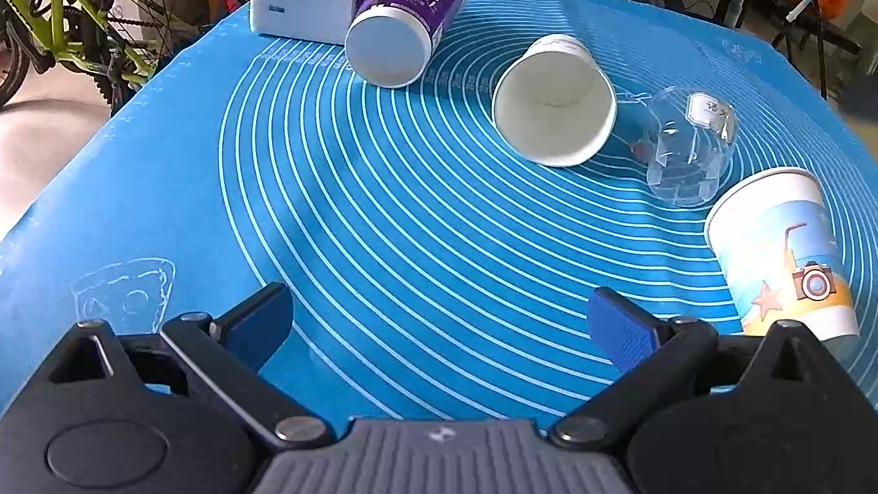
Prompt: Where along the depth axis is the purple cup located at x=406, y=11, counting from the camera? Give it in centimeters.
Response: 28cm

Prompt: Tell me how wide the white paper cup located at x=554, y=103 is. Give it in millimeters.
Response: 65mm

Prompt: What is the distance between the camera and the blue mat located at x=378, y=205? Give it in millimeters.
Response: 220mm

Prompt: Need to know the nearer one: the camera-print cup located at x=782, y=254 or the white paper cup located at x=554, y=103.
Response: the camera-print cup

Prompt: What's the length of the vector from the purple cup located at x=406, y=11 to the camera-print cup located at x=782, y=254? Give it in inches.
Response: 9in

